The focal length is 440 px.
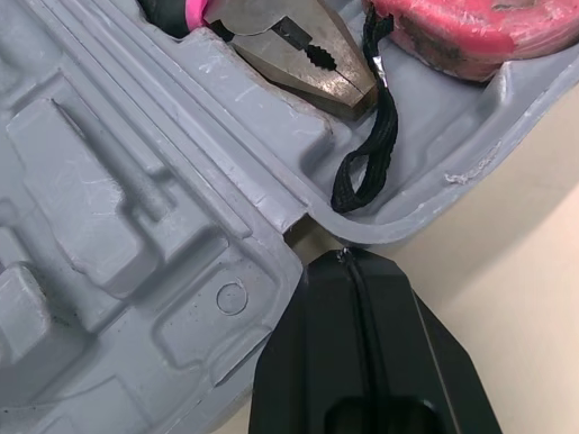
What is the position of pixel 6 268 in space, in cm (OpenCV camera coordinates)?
(-7.6, 1.4, 11.8)

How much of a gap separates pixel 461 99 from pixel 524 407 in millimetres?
75

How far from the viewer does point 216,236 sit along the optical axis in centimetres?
11.2

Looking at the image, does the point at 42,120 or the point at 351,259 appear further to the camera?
the point at 42,120

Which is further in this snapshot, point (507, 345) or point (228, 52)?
point (228, 52)

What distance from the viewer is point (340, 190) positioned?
3.95 inches

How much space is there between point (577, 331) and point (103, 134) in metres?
0.132

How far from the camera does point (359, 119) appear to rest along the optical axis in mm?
114

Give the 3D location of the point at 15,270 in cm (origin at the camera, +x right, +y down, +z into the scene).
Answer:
(-6.9, 1.3, 11.1)

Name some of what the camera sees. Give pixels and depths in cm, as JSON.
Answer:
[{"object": "pink tape measure", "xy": [489, 1], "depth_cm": 10.4}]

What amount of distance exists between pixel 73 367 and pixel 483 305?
0.329 feet

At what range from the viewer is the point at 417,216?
0.308 feet

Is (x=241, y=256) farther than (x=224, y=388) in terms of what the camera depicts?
Yes

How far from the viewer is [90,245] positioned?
110 mm

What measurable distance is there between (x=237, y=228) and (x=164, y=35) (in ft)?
0.222

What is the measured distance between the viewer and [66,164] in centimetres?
12.0

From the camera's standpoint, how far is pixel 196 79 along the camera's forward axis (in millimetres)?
122

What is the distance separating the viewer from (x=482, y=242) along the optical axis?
0.108m
